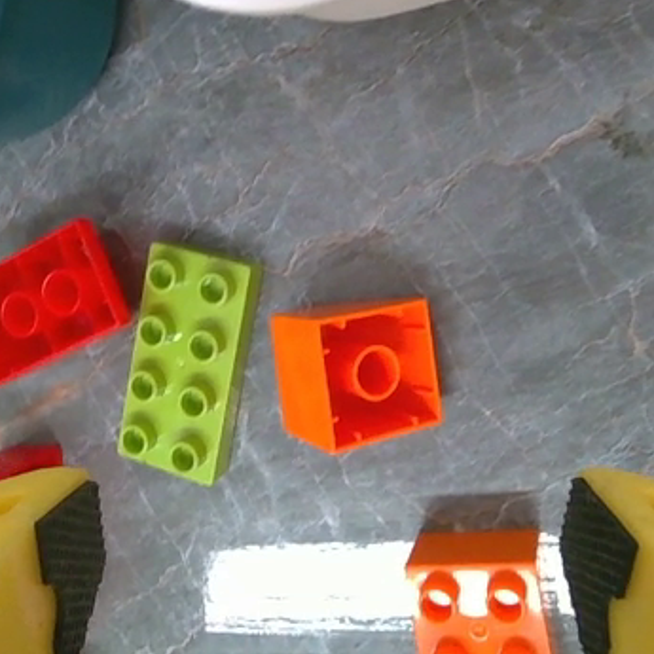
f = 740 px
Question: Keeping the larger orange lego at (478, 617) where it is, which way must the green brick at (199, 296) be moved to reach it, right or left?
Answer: Right

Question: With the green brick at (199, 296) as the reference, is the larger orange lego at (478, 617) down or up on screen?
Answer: Down

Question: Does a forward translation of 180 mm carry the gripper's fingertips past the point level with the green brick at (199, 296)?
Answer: Yes

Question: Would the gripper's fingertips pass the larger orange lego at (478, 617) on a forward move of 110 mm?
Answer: Yes

